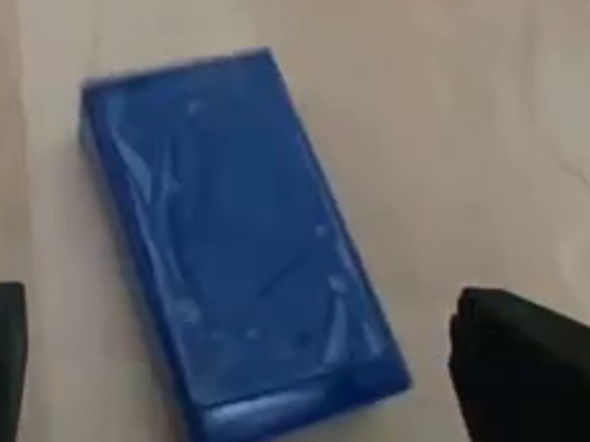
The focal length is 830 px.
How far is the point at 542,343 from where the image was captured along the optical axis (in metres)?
0.090

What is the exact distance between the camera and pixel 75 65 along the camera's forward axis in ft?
0.500

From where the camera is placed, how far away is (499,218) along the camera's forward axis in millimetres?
165

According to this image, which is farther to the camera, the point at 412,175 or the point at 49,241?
the point at 412,175

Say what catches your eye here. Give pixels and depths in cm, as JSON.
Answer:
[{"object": "blue block", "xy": [241, 246], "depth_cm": 13.0}]

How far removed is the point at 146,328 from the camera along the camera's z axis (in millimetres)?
132

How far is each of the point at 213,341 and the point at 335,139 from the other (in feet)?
0.183

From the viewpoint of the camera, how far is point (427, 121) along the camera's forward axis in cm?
16.9

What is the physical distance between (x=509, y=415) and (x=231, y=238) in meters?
0.050

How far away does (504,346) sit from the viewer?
96 millimetres

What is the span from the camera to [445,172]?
0.166 meters

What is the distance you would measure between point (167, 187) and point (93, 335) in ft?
0.091

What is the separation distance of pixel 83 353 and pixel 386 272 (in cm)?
5.6

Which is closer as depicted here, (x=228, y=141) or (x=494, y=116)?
(x=228, y=141)

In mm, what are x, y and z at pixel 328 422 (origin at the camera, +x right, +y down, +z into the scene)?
(5, 33, 140)

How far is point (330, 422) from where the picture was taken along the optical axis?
14.0 centimetres

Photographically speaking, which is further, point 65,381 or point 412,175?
point 412,175

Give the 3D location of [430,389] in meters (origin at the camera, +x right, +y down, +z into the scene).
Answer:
(0.022, 0.028, 0.147)
